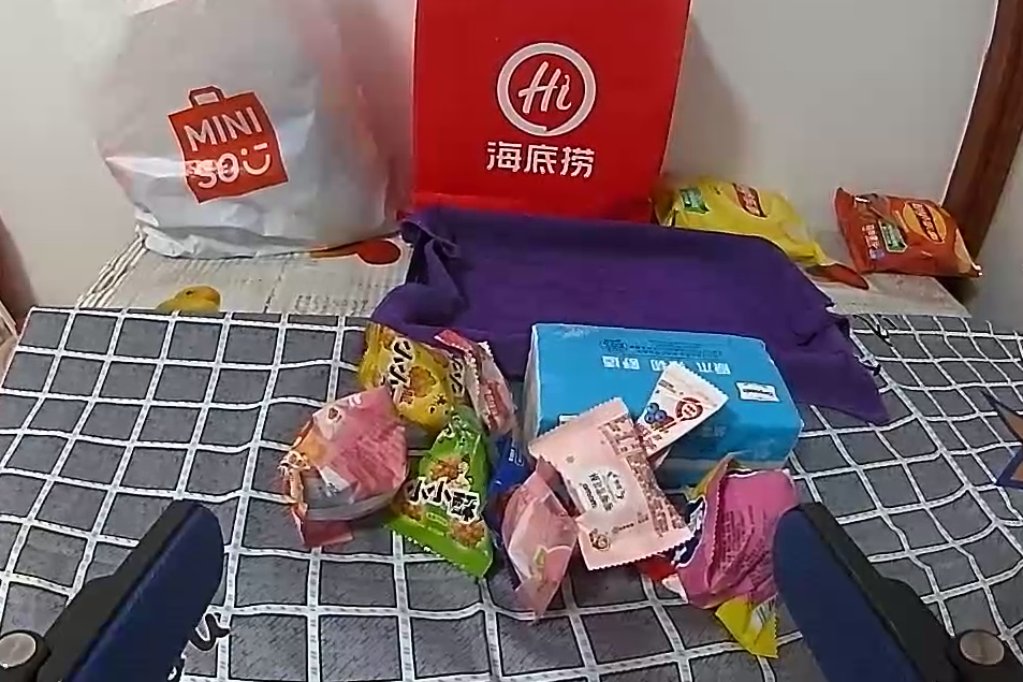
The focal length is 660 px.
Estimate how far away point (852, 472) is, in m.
0.387
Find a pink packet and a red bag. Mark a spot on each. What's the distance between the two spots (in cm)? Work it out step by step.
Pink packet: at (627, 520), depth ≈ 28.8 cm
Red bag: at (550, 59), depth ≈ 52.8 cm
Difference in the image plane ≈ 31.1 cm
Depth difference = 52.8 - 28.8 = 24.0 cm
Total distance = √(difference in the image plane² + depth difference²) = √(31.1² + 24.0²) = 39.3 cm
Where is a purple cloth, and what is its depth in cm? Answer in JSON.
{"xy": [490, 277], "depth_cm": 56.2}
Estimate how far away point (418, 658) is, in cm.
26.5
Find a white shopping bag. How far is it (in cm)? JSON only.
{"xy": [221, 98], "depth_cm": 48.0}
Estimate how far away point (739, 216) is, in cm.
63.5
